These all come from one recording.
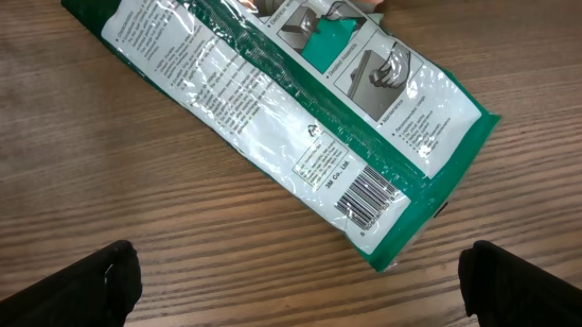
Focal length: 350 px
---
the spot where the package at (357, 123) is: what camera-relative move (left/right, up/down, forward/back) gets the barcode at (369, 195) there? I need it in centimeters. left 0.9 cm, then up 4.8 cm, then back 0.7 cm
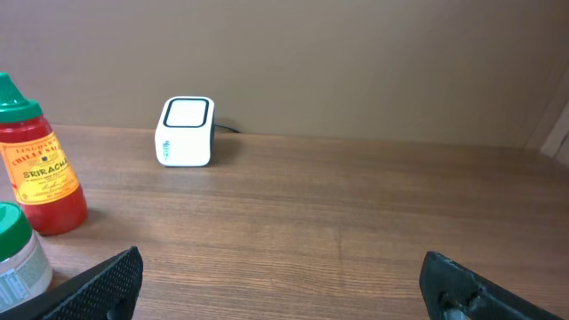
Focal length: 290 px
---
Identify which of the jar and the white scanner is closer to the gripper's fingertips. the jar
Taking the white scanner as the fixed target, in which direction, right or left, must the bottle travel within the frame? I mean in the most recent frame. right
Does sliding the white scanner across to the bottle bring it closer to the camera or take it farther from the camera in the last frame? closer
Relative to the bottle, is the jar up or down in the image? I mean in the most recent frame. down
